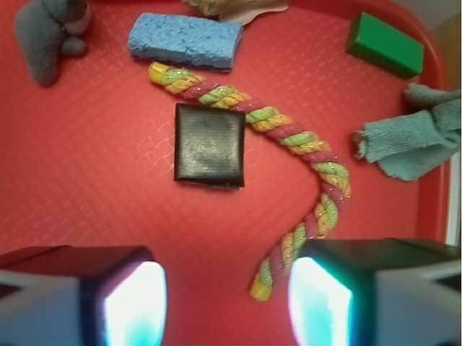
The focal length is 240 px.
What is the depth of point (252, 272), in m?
0.17
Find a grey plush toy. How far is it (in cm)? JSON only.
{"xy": [47, 24], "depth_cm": 12.9}
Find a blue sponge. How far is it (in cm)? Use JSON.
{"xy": [198, 42], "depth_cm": 15.1}
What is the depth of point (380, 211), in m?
0.18
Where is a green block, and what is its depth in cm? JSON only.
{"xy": [376, 42], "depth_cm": 17.3}
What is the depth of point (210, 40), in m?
0.15
